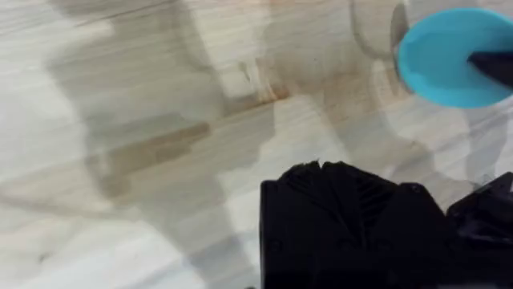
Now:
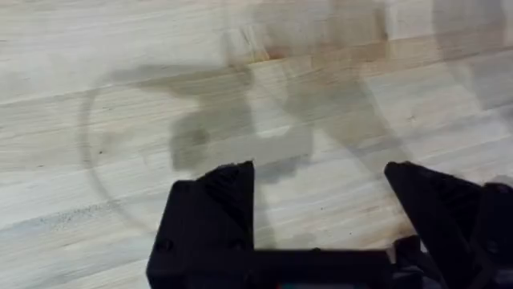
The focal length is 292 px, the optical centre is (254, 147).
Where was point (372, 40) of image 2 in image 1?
[387, 65]
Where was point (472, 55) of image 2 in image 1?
hidden
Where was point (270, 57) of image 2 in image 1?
[277, 97]
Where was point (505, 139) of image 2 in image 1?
[480, 150]
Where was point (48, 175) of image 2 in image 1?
out of view
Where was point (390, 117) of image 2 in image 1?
[394, 147]
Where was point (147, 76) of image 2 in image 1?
[105, 146]
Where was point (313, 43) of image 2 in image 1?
[327, 74]
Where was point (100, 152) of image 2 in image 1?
[42, 261]
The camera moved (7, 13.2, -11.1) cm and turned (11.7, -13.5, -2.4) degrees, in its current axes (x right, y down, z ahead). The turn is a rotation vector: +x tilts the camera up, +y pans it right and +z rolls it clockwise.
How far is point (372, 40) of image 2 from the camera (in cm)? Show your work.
Same point in image 1: (387, 65)
Lens distortion: small
With the camera's turn undone = (387, 65) rotated by (-11.7, 13.5, 2.4) degrees = (477, 127)
Disparity in x = 477 − 372 = 105 px
Pixels from centre = 477 − 254 = 223 px
Depth = (focal length × move right − pixels from centre × move ahead) ÷ disparity = (292 × 7 − 223 × (-11.1)) ÷ 105 = (2044 − (-2475.3)) ÷ 105 = 4519.3 ÷ 105 = 43.0 cm
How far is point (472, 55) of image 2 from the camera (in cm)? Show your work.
Same point in image 1: hidden, so can't triangulate
Depth by eye ≈ 46.3 cm
